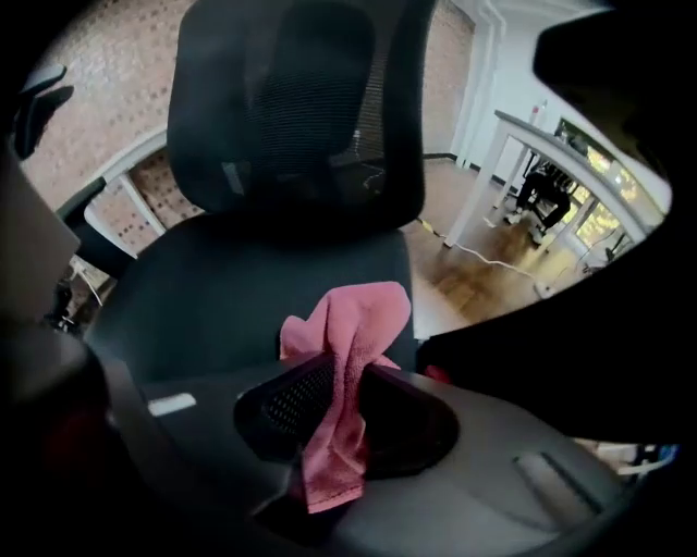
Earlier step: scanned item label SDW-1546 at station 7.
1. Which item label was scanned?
The scanned item label was SDW-1546.
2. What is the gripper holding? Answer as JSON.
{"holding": "pink cloth"}
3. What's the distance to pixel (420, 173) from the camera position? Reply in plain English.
Roughly 0.177 m.
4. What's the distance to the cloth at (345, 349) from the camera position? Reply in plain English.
Around 0.105 m.
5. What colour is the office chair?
The office chair is black.
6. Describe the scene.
A wrist or gripper camera looks down at a black office chair with a mesh back, with a piece of fabric between the gripper's dark jaws. In the background on the right, someone is sitting near a white-legged table by a window. A white cable runs across the floor.
